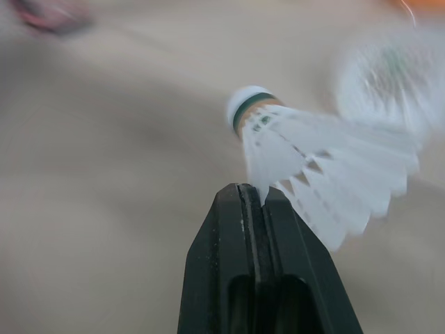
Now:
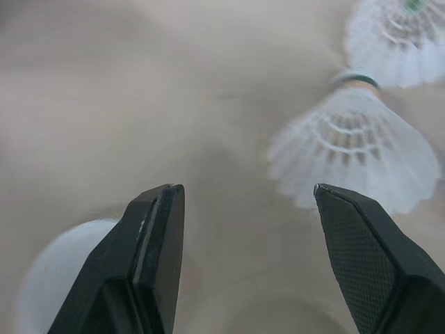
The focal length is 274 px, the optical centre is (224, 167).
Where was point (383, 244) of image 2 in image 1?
on the gripper
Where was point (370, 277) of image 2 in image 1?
on the gripper
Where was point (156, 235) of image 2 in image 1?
on the gripper
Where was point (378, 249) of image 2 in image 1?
on the gripper
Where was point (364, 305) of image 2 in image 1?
on the gripper
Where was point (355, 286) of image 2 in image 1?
on the gripper
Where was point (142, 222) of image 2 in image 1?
on the gripper
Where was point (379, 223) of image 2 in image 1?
on the gripper
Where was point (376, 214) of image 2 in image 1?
on the gripper
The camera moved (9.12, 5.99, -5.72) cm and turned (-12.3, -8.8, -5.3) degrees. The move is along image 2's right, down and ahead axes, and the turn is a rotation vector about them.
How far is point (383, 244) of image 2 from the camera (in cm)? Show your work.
In image 1: it moves with the camera, so can't triangulate
Depth by eye ≈ 6.2 cm
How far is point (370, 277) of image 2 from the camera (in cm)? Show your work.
In image 1: it moves with the camera, so can't triangulate
Depth by eye ≈ 6.6 cm
